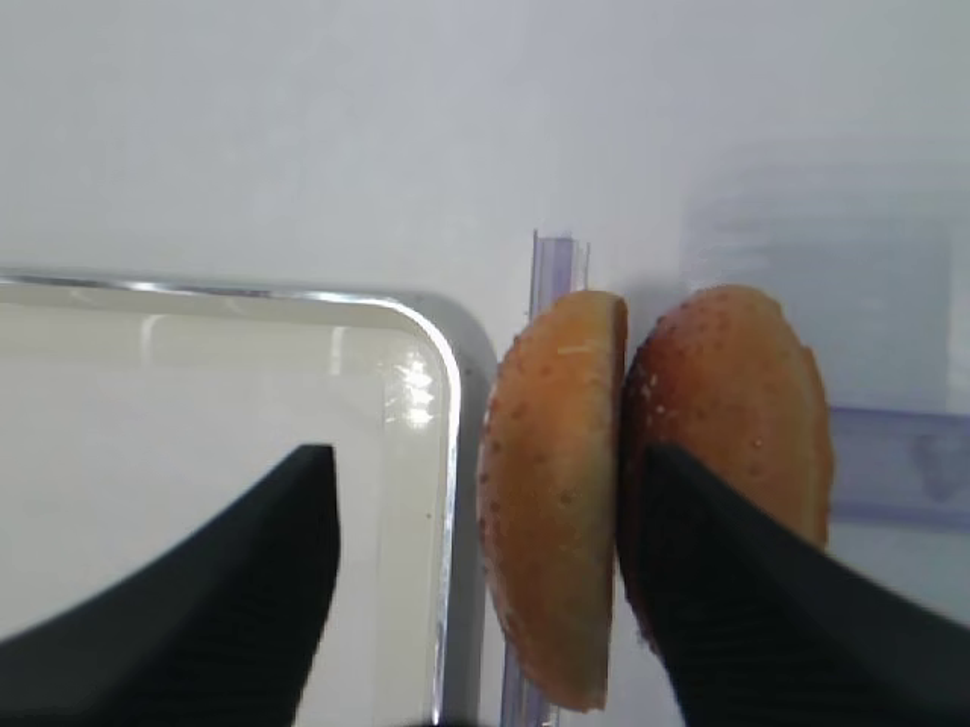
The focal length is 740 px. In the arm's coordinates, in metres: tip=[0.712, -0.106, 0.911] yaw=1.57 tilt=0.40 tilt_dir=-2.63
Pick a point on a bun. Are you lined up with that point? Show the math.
Bun: pixel (547, 455)
Where the gripper would land: (504, 471)
Error right in the picture: about 0.008 m
Error up in the picture: about 0.004 m
Picture right, in the arm's axes = (cos(yaw), sin(yaw)) = (cos(1.57), sin(1.57)) = (0.001, 1.000)
Picture up, in the arm's axes = (-sin(yaw), cos(yaw)) = (-1.000, 0.001)
Move = error right * picture right + error up * picture up = 0.008 * (0.001, 1.000) + 0.004 * (-1.000, 0.001) = (-0.004, 0.008) m
Target = tip + move = (0.712, -0.106) + (-0.004, 0.008) = (0.708, -0.098) m
Distance to move = sqrt((-0.004)^2 + 0.008^2) = 0.009 m
Lined up (within 0.02 m)? 0.009 < 0.02, so yes
